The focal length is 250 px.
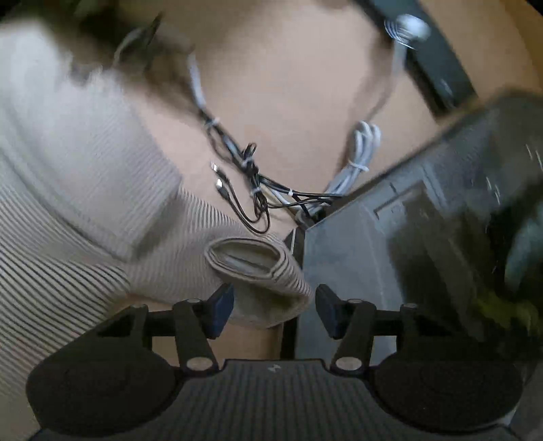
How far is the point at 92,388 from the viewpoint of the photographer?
0.120 feet

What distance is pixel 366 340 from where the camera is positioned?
6.6cm

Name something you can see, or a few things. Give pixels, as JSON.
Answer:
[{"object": "big dark grey box", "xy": [424, 254]}, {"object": "sleeve", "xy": [257, 267]}]

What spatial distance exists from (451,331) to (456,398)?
1.35 inches

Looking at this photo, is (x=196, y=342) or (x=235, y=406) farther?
(x=196, y=342)

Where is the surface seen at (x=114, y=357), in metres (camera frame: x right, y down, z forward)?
(-0.042, 0.034, 0.050)

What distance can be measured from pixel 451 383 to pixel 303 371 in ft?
0.12

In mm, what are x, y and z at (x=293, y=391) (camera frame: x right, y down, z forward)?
(4, 35, 46)

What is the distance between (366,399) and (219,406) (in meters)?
0.03

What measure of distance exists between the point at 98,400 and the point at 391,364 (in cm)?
6.9

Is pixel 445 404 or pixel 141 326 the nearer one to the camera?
pixel 445 404

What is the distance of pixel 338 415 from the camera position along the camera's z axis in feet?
0.13

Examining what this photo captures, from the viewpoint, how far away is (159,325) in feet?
0.26

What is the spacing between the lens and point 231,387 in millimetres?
47

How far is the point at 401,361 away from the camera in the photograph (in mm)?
52

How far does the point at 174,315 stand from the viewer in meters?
0.08

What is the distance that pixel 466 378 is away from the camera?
4.0 centimetres
